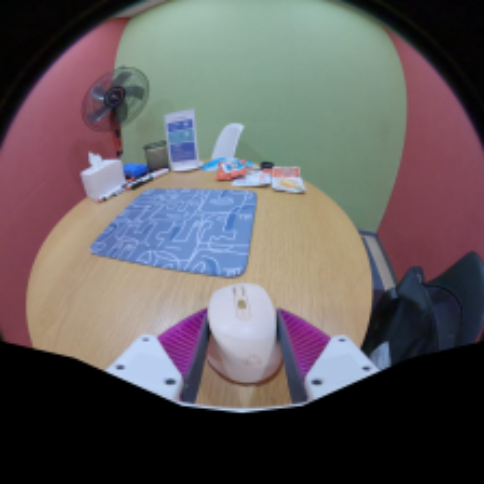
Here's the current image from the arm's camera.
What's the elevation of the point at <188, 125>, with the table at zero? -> Its height is 14.9 cm.
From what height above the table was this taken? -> It's 19.6 cm up.
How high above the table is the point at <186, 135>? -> Its height is 11.9 cm.
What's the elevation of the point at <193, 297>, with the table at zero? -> It's 0.0 cm up.
